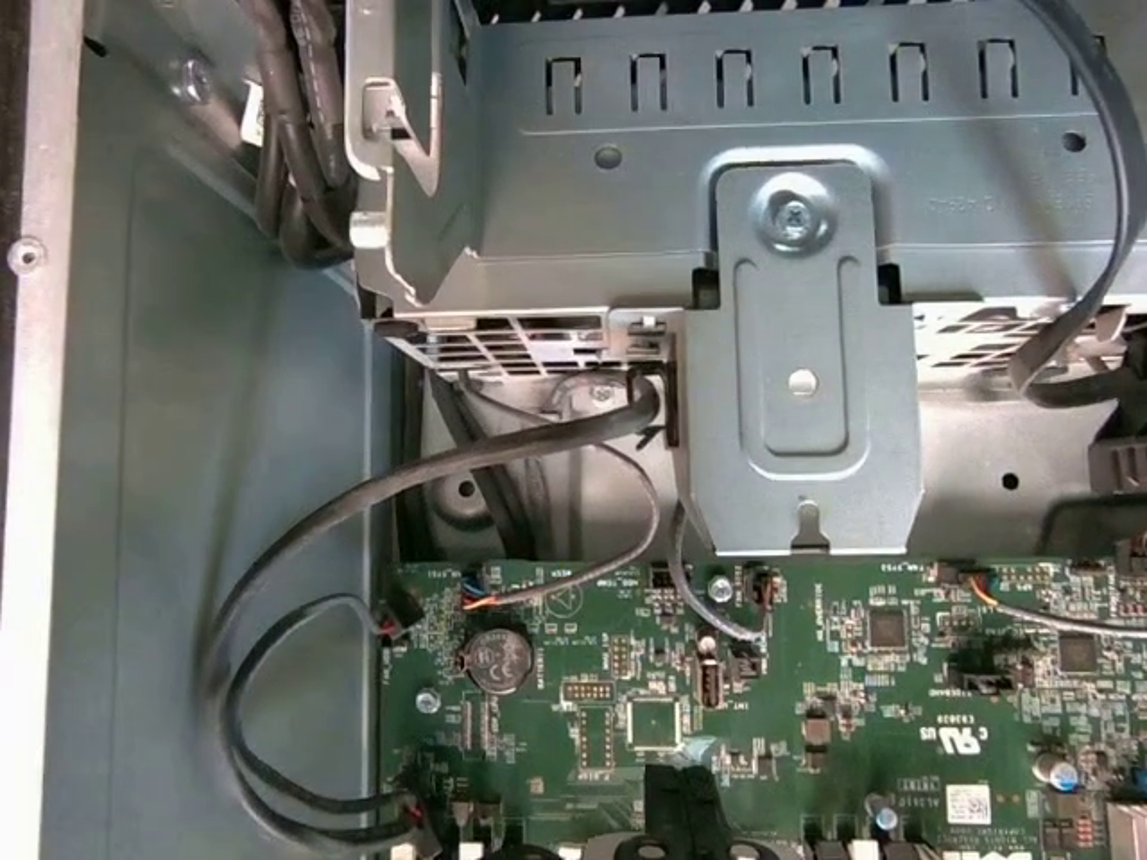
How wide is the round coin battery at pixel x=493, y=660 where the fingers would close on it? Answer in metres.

0.022

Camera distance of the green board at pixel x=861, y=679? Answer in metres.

0.222

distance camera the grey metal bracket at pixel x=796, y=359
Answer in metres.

0.150

